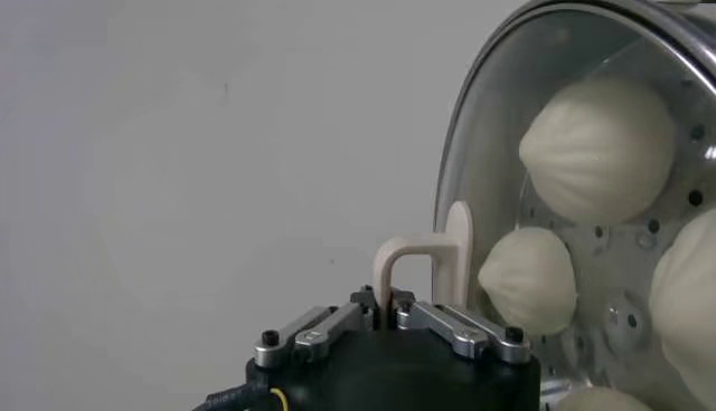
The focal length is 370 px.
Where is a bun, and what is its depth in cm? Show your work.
Position in the image: (599, 147)
Edge pixels: (551, 99), (653, 201)
Size in the image = √((653 - 551)² + (201 - 99)²) = 144 px
Physical size ≈ 7.3 cm
Depth = focal length × physical size / size in the image = 370 × 7.3 / 144 = 18.8 cm
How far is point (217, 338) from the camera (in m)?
0.517
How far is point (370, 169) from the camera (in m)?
0.490
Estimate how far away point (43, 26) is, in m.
0.455
